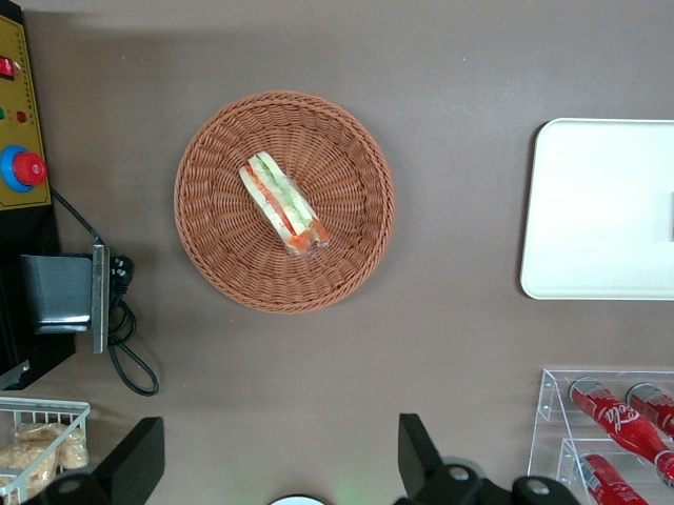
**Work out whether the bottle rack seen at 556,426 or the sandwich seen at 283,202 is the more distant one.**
the bottle rack

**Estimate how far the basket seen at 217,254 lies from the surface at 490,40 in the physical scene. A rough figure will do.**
about 48 cm

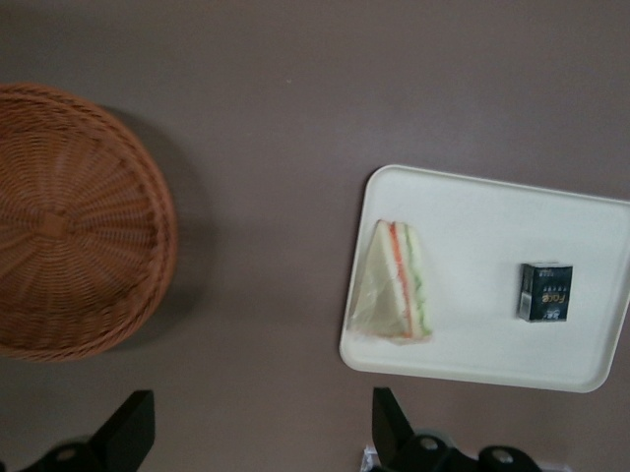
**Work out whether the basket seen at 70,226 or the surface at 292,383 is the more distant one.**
the surface at 292,383

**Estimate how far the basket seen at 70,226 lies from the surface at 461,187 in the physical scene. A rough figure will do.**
about 47 cm

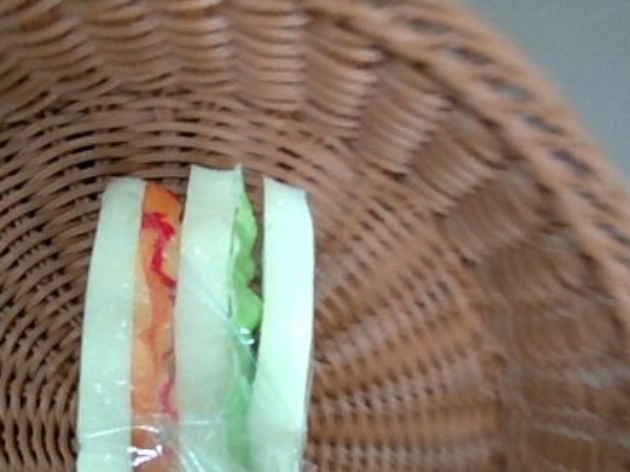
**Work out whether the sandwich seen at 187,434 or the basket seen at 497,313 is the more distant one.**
the basket

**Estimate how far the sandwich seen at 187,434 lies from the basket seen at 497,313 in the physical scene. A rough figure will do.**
about 11 cm

